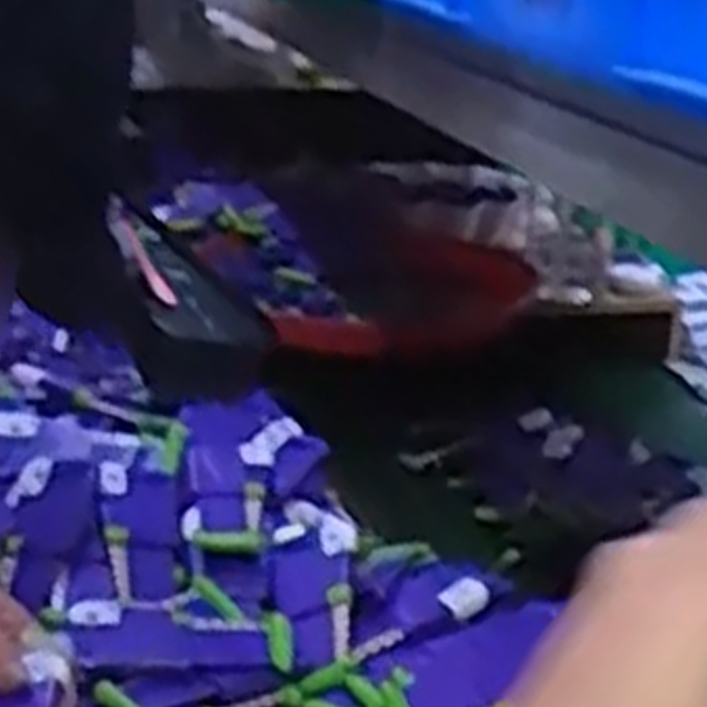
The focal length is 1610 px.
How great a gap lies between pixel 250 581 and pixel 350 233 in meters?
0.642

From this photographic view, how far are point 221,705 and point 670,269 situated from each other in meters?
0.828

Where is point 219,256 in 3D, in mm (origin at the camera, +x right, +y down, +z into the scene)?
(-116, -83, 1415)

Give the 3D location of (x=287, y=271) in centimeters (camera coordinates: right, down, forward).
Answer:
(-5.7, -7.2, 143.6)

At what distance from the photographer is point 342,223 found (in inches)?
60.58

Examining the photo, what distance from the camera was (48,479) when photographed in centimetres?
97.4

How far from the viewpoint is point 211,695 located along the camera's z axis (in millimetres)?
853

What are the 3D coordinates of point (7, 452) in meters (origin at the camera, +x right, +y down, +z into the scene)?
(-0.214, 0.062, 1.013)

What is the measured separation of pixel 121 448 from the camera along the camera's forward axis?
3.331ft

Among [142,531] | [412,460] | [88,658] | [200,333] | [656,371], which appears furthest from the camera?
[656,371]

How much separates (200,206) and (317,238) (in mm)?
160

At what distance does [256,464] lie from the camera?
1003mm

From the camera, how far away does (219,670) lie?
33.99 inches

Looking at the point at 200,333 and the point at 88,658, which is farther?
the point at 88,658

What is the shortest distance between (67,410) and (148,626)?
0.855 ft

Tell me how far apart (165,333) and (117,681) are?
287mm

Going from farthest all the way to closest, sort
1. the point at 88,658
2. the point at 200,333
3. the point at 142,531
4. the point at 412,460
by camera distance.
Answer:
the point at 412,460 > the point at 142,531 > the point at 88,658 > the point at 200,333

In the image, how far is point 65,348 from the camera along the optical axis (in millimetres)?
1393

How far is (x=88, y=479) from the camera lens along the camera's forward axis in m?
0.969

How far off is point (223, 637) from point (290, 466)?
0.167 meters

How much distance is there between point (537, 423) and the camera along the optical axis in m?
1.193

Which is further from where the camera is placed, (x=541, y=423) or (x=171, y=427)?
(x=541, y=423)
